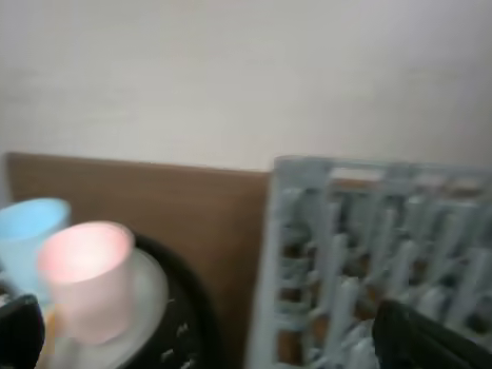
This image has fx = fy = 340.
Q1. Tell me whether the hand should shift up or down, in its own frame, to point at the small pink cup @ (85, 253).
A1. down

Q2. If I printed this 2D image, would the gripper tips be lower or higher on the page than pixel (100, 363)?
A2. higher

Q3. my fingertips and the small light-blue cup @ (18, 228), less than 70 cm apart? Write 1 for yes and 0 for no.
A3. 1

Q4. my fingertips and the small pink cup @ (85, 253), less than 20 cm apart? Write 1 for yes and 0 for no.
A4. 0

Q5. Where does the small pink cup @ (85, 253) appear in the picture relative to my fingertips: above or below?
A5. above

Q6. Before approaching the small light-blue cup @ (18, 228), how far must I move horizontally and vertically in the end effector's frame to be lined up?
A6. 19.1 cm left, then 11.0 cm down

